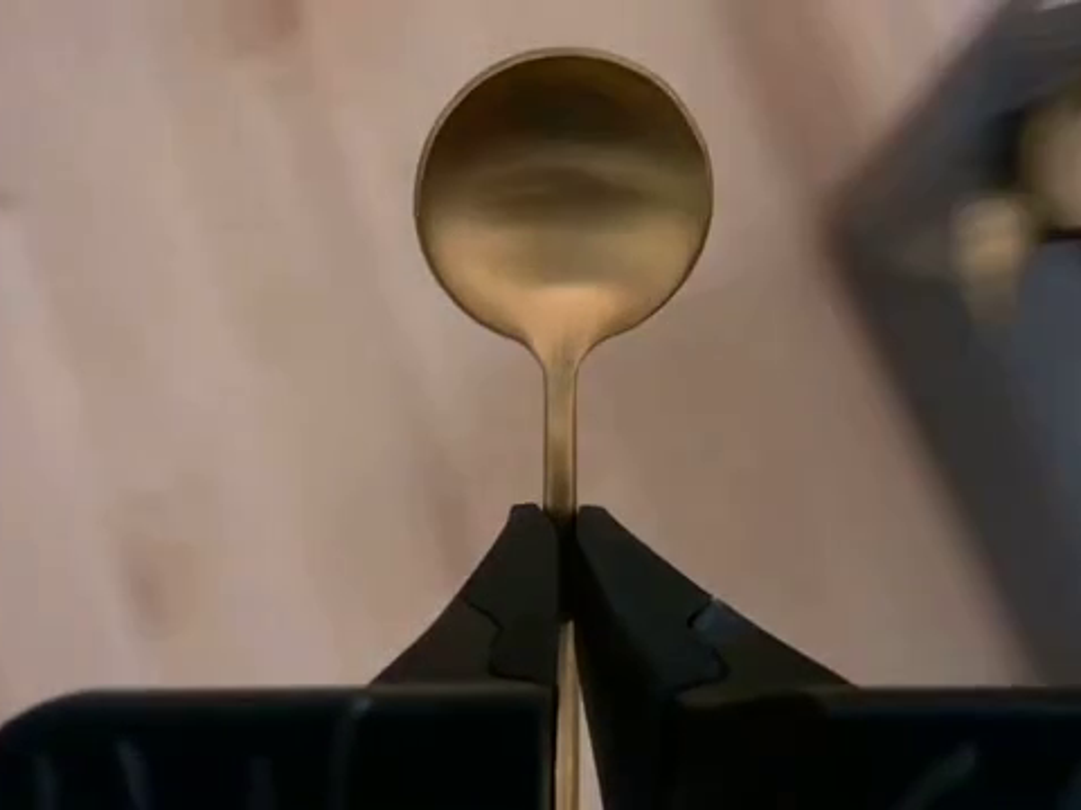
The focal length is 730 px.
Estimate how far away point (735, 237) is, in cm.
20.1
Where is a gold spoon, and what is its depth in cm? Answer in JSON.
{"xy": [564, 172], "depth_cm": 10.3}
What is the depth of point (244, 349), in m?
0.203
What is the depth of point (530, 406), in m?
0.200
